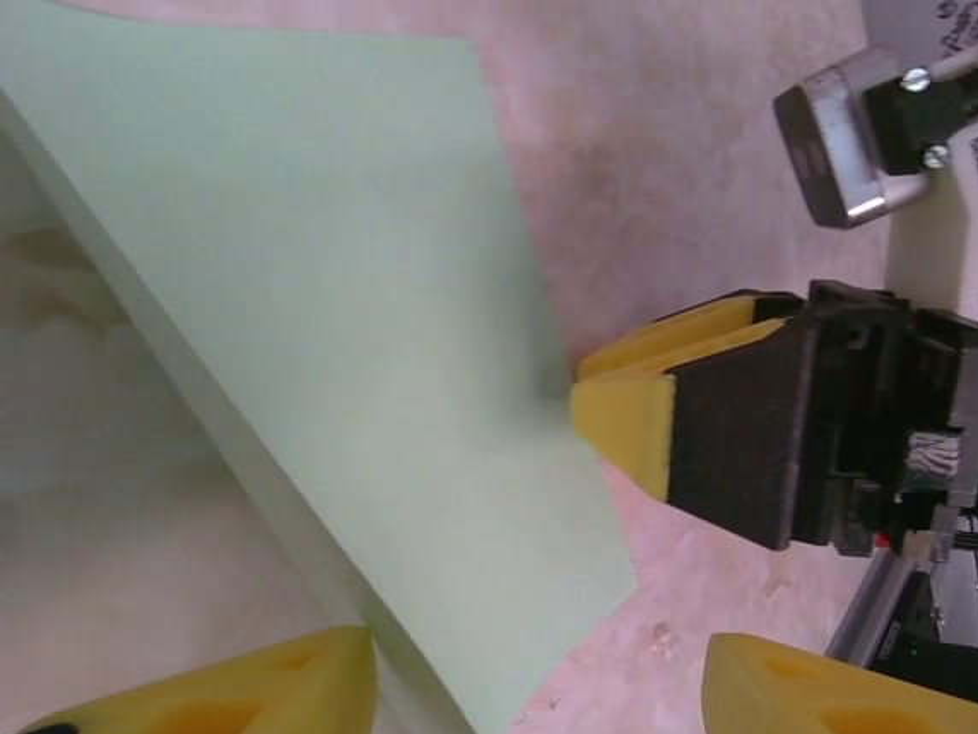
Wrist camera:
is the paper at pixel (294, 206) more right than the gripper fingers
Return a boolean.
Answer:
false
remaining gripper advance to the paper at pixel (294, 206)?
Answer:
about 0.094 m
